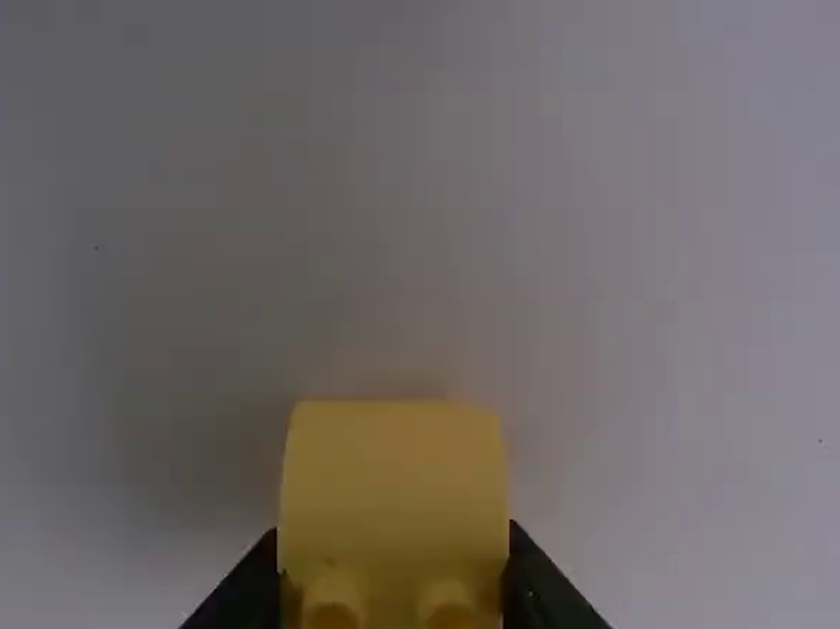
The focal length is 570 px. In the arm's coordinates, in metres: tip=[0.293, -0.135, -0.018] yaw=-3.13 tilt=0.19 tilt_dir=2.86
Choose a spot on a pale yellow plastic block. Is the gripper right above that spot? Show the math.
Pale yellow plastic block: at (396, 520)
Where the gripper would land: (393, 556)
Offset right in the picture ≈ -0.002 m
Offset up in the picture ≈ 0.018 m
Picture right, in the arm's axes = (cos(yaw), sin(yaw)) = (cos(-3.13), sin(-3.13)) = (-1.000, -0.012)
Picture up, in the arm's axes = (-sin(yaw), cos(yaw)) = (0.012, -1.000)
Move = offset right × picture right + offset up × picture up = -0.002 × (-1.000, -0.012) + 0.018 × (0.012, -1.000) = (0.002, -0.018) m
Goal = tip + move = (0.293, -0.135) + (0.002, -0.018) = (0.295, -0.153) m
Distance to move = √(0.002² + (-0.018)²) = 0.018 m
Lined up (within 0.02 m)? 0.018 < 0.02, so yes
